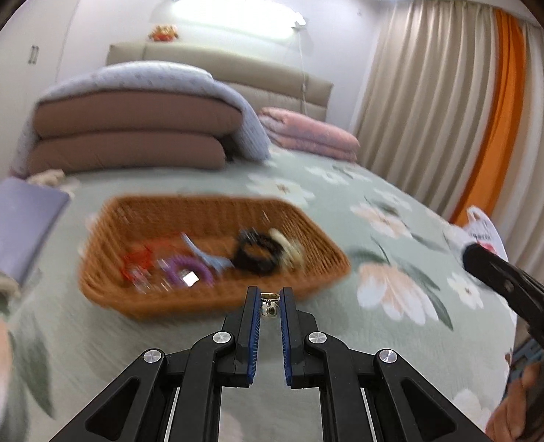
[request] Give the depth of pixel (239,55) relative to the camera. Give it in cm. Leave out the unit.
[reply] 137.4
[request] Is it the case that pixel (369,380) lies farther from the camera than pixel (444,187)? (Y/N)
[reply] N
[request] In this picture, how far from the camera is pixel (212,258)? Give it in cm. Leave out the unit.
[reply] 25.5
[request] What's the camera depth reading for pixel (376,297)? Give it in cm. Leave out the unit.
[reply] 30.8
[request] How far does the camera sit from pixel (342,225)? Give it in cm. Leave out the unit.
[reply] 50.8
